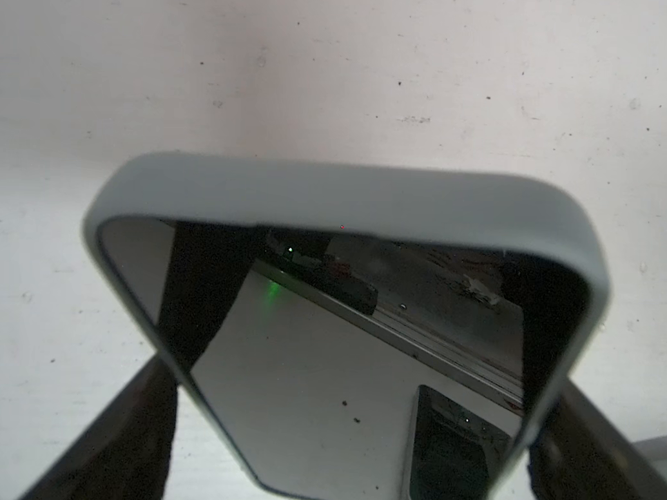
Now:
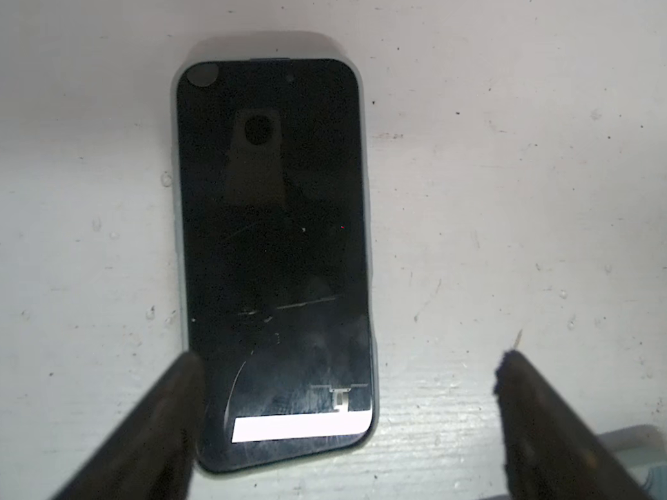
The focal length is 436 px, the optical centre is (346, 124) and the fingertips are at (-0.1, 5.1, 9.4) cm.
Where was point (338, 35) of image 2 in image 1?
[364, 10]
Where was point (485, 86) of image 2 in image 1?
[518, 70]
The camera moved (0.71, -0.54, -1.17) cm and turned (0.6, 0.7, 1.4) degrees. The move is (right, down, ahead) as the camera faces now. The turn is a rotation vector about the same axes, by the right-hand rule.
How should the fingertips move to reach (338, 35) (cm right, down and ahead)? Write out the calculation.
In image 1: (364, 10)
Lens distortion: small
Corrected for the turn = (364, 10) rotated by (-0.6, -0.7, -1.4) degrees = (356, 15)
Parallax in y = 15 - 35 = -20 px
Pixels from centre = 15 - 124 = -109 px
Depth = (focal length * move down - pixels from centre * move ahead) / parallax = (436 * (-0.54) - (-109) * (-1.17)) / (-20) = (-235.44 - 127.53) / (-20) = -362.97 / (-20) = 18.1 cm
Right of the camera ≈ -0.4 cm
Down from the camera ≈ -3.4 cm
Offset = (right, down, depth) - fingertips = (-0.4, -3.4, 18.1) - (-0.1, 5.1, 9.4) = (-0.3, -8.5, 8.7) cm
Would the fingertips close on that exact spot? no
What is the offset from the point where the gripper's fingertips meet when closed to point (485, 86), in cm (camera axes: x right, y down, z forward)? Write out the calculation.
In image 1: (518, 70)
Lens distortion: small
Corrected for the turn = (518, 70) rotated by (-0.6, -0.7, -1.4) degrees = (510, 71)
Parallax in x = 510 - 485 = 25 px
Pixels from centre = 510 - 346 = 164 px
Depth = (focal length * move right - pixels from centre * move ahead) / parallax = (436 * 0.71 - 164 * (-1.17)) / 25 = (309.56 - (-191.88)) / 25 = 501.44 / 25 = 20.1 cm
Right of the camera ≈ 6.4 cm
Down from the camera ≈ -1.6 cm
Offset = (right, down, depth) - fingertips = (6.4, -1.6, 20.1) - (-0.1, 5.1, 9.4) = (6.5, -6.7, 10.7) cm
Would the fingertips close on that exact spot? no
